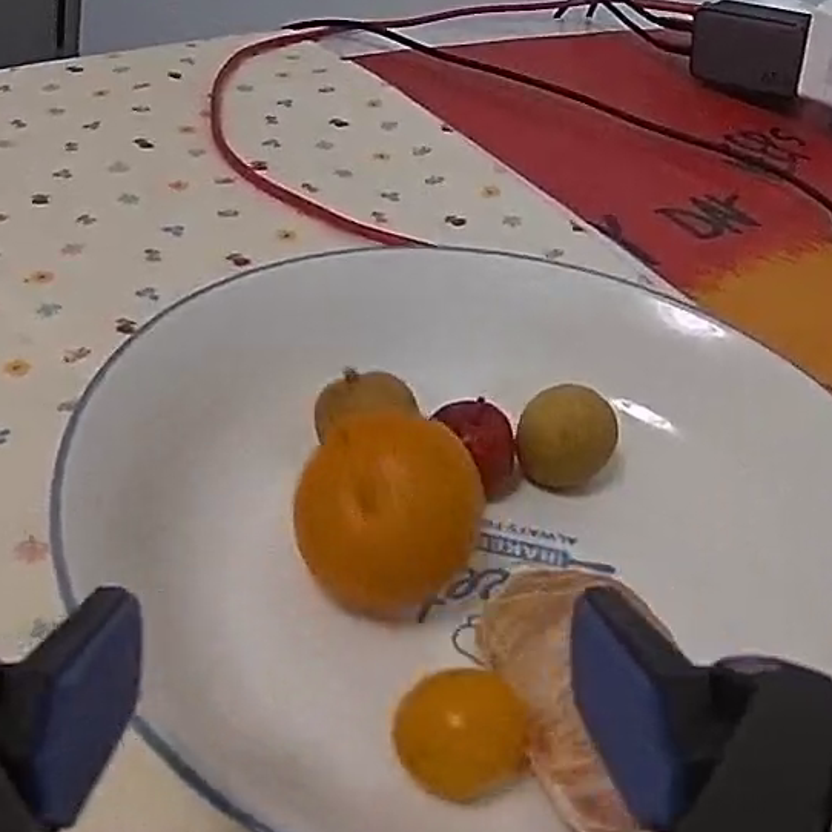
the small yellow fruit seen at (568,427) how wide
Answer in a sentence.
The real-world width of the small yellow fruit seen at (568,427) is close to 0.026 meters.

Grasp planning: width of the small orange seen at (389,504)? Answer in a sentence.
From the image, the width of the small orange seen at (389,504) is estimated at 0.039 meters.

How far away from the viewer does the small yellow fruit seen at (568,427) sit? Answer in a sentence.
The small yellow fruit seen at (568,427) lies at roughly 0.285 meters from the camera.

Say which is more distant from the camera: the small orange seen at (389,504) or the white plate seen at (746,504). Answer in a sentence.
Depth comparison of the small orange seen at (389,504) and the white plate seen at (746,504): the farther is the white plate.

